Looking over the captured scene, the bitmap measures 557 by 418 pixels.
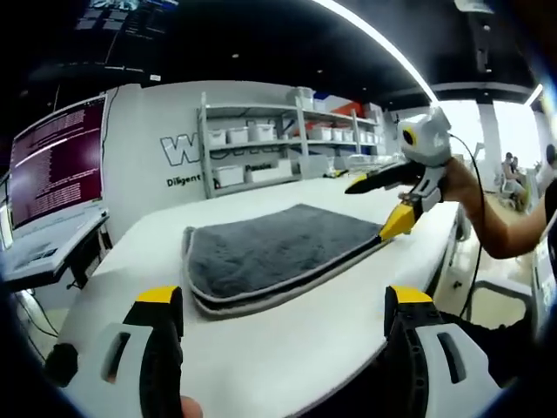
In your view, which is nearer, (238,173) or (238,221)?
(238,221)

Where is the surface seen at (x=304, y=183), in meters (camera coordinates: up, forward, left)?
(0.188, 1.380, -0.163)

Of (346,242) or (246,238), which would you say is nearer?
(346,242)

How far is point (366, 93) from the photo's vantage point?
152.96 inches

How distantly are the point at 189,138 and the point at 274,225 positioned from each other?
2675 mm

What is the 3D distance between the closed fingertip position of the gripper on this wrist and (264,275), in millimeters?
116

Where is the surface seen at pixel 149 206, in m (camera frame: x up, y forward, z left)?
(0.021, 2.199, 1.955)

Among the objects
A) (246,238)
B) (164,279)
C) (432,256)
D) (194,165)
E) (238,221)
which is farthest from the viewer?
(194,165)

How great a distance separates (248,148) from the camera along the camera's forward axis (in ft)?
9.758

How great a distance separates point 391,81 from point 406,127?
15.800 feet

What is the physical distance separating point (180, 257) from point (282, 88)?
381.4 cm

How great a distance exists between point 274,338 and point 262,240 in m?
0.227

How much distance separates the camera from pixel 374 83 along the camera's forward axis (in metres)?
3.267

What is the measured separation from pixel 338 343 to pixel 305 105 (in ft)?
10.818

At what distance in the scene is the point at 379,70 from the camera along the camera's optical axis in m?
2.709

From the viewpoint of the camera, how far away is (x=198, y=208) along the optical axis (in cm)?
86.5

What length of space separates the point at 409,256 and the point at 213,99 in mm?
3242

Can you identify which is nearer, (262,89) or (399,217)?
(399,217)

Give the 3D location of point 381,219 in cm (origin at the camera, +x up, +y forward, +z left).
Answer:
(-2.8, 40.2, -24.0)

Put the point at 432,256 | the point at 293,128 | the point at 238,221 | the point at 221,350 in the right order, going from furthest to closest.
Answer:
the point at 293,128, the point at 238,221, the point at 432,256, the point at 221,350

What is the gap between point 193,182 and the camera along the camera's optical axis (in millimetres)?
2568

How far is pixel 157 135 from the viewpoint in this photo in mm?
2125

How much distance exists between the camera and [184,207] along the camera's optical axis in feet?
3.162

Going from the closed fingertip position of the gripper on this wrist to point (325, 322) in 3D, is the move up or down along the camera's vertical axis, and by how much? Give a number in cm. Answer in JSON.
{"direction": "down", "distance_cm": 6.2}

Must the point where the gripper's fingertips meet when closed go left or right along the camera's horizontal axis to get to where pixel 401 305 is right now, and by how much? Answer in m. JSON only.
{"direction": "right", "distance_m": 0.065}

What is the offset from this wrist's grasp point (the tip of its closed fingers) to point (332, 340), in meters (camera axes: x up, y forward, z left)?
(-0.067, 0.006, -0.047)

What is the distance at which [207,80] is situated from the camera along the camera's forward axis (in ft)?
7.859
